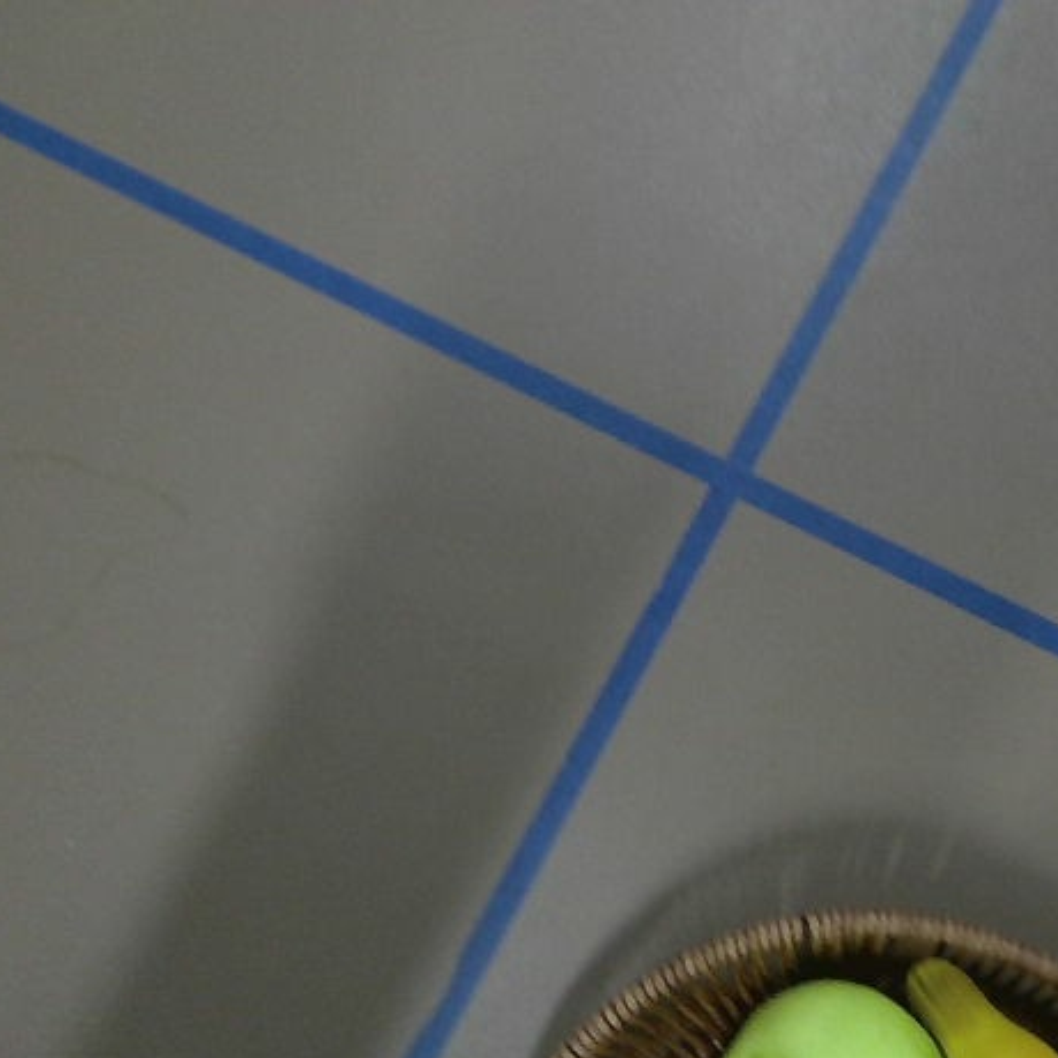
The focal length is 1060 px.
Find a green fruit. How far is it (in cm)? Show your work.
Position in the image: (826, 1045)
Edges: (734, 1041), (932, 1041)
Span in pixels = 932 - 734 = 198 px
Real span ~ 5.5 cm
Depth = focal length * real span / span in pixels = 1060 * 5.5 / 198 = 29.4 cm
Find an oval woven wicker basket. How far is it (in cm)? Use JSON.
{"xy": [649, 1047], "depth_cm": 31.8}
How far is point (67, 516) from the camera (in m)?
0.349
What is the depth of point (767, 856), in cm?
34.7
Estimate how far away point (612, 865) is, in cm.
34.6
